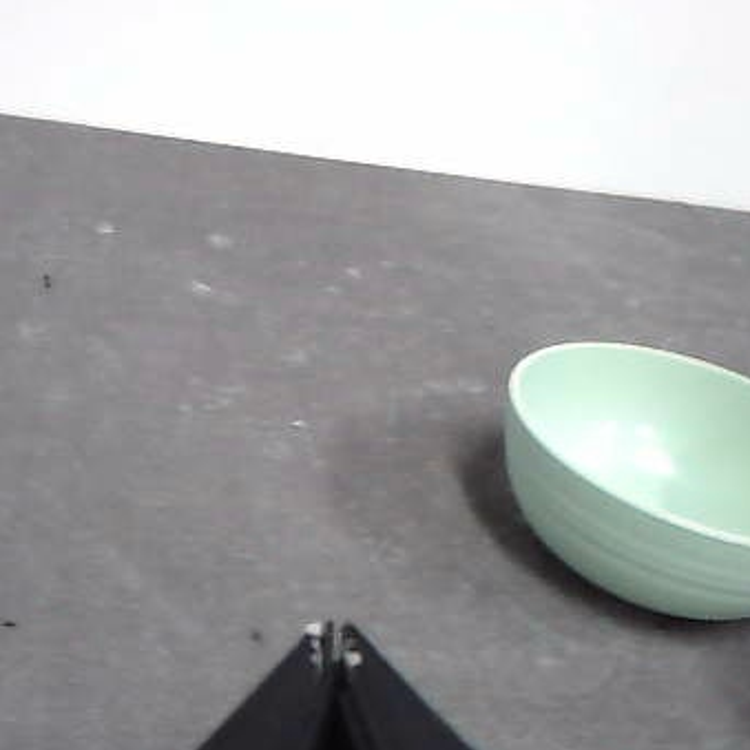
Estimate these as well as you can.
Does the bowl at [686, 487] lie closer than 50 centimeters to the tips of the claw?
Yes.
